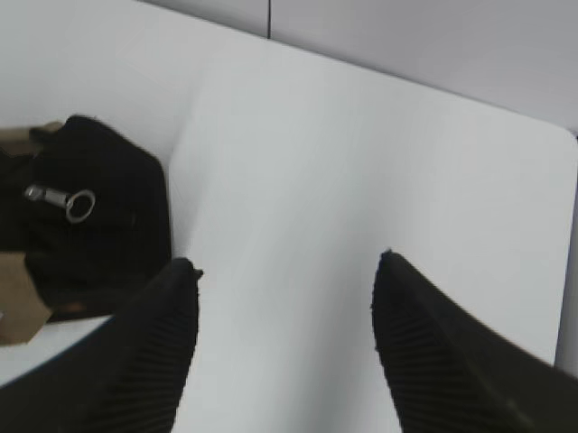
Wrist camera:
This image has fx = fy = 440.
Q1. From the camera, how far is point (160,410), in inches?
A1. 3.6 inches

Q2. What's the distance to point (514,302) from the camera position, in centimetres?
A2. 46.3 centimetres

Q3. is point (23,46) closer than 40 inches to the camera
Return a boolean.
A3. true

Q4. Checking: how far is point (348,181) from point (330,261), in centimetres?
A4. 8.7 centimetres

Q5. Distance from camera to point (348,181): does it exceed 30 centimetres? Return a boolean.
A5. true

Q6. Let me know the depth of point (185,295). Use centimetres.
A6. 10.6 centimetres

